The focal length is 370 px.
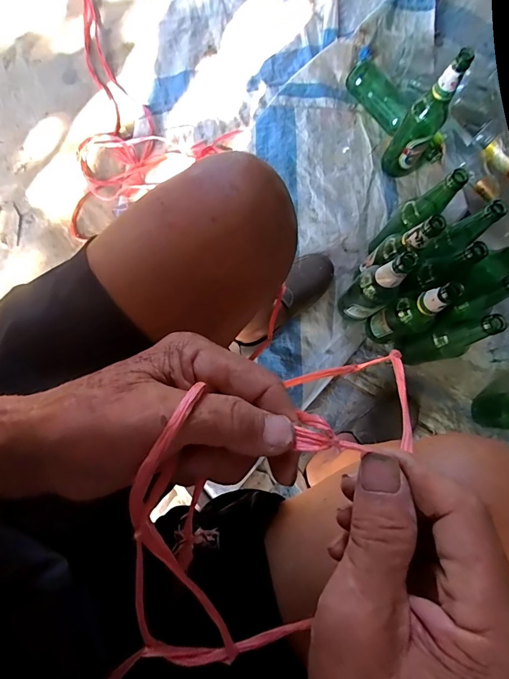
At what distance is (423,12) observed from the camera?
927 mm

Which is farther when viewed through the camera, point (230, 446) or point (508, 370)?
point (508, 370)

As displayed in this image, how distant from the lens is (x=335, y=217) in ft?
2.697

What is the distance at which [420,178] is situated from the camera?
872mm

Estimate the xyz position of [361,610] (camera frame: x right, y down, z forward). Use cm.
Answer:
(3.9, 9.9, 13.7)

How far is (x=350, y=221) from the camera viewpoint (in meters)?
0.823

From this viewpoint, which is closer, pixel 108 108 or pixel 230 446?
pixel 230 446

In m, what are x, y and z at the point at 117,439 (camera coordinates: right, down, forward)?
(-0.056, 0.040, 0.151)

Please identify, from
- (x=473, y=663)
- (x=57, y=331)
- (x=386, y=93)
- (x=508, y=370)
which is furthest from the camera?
(x=386, y=93)

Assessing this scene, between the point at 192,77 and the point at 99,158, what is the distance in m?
0.298

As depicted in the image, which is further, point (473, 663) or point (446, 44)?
point (446, 44)

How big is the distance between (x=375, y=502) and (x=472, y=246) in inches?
20.06

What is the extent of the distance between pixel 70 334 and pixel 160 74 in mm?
903

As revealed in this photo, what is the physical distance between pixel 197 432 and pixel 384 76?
104.5 cm

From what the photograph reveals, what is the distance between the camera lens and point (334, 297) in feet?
2.574

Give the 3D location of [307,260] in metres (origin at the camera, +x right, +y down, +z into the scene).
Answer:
(0.107, -0.160, 0.756)

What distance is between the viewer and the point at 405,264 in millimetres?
523

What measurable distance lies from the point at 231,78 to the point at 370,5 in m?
0.434

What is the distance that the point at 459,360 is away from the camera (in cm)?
79.4

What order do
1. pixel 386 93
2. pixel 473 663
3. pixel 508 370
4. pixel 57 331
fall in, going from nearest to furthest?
pixel 473 663
pixel 57 331
pixel 508 370
pixel 386 93

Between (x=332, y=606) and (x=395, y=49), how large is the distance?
1.173 meters

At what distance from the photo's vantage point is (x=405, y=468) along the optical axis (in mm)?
167

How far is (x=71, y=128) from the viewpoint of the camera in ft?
2.829
